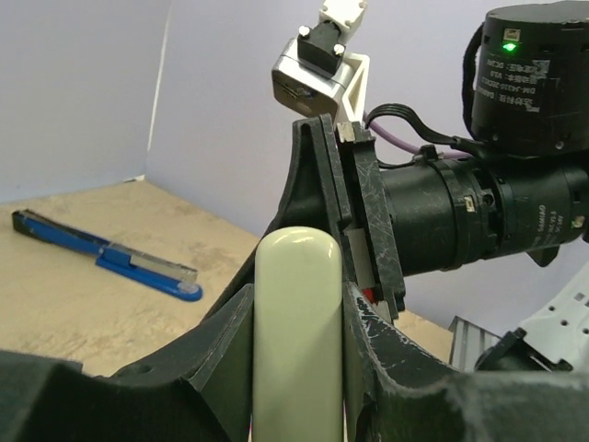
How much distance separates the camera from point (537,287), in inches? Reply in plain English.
In this image, the depth of point (537,287) is roughly 24.6 inches.
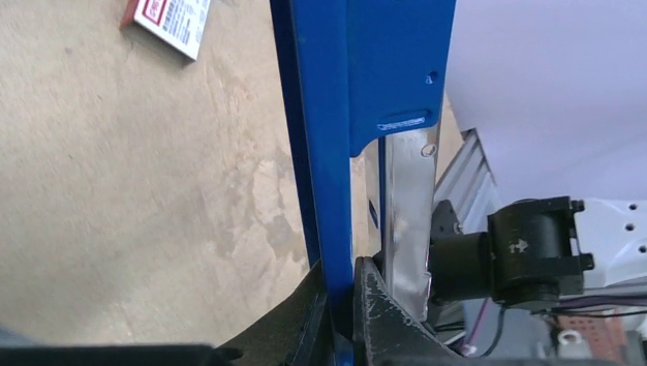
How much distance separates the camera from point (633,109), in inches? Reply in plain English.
In this image, the depth of point (633,109) is roughly 20.9 inches.
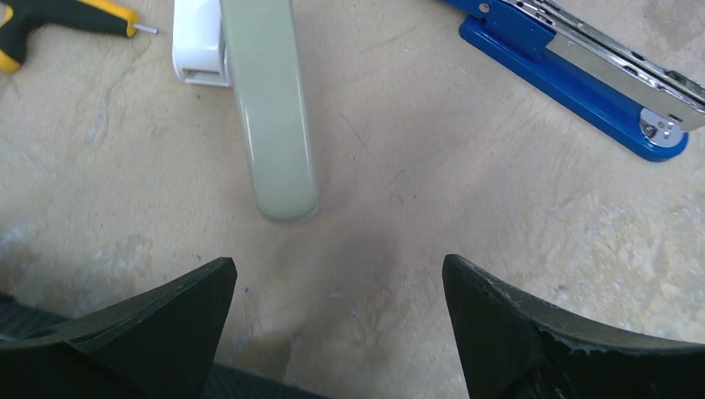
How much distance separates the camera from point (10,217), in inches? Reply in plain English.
In this image, the depth of point (10,217) is roughly 6.7 inches.
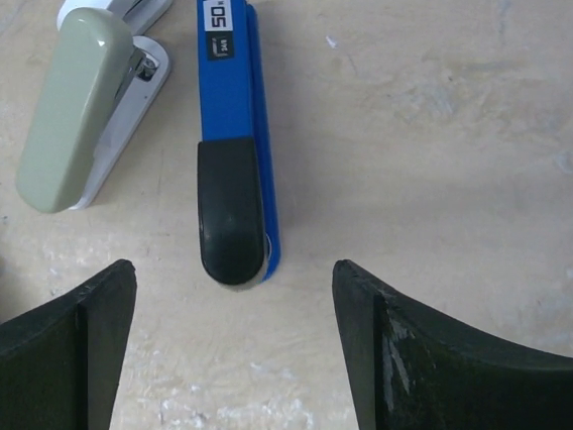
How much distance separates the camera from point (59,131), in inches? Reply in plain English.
In this image, the depth of point (59,131) is roughly 7.6 inches.
